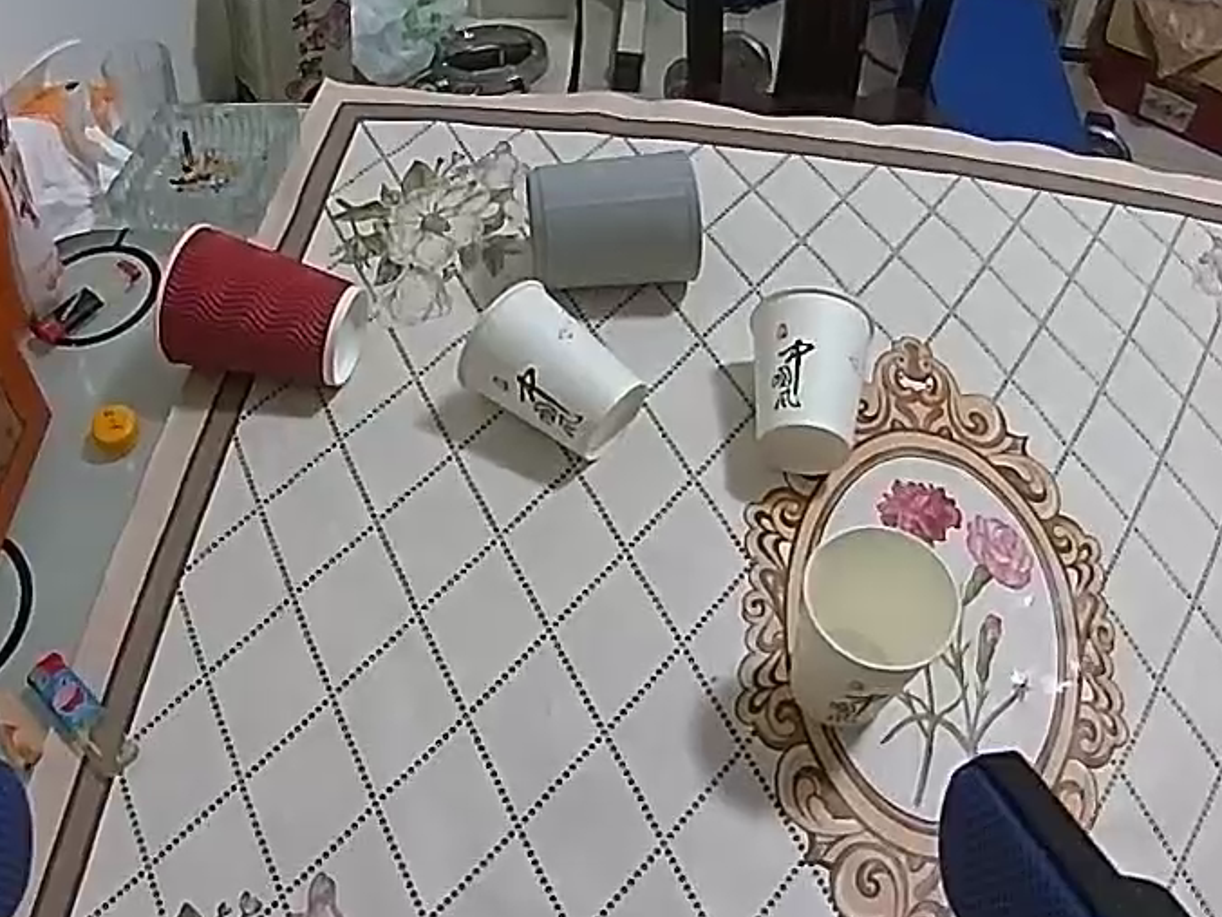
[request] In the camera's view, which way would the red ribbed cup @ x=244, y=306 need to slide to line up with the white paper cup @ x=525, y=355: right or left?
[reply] right
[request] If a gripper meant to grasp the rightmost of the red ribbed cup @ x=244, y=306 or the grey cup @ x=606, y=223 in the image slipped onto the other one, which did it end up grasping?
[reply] the red ribbed cup
